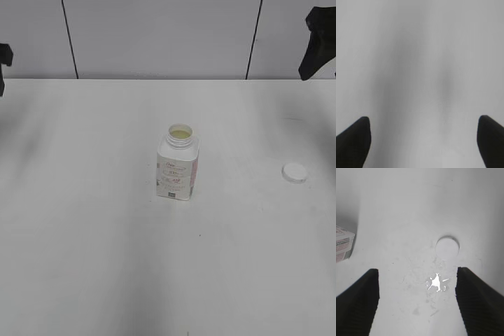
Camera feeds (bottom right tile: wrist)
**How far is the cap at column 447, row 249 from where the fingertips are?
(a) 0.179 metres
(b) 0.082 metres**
a

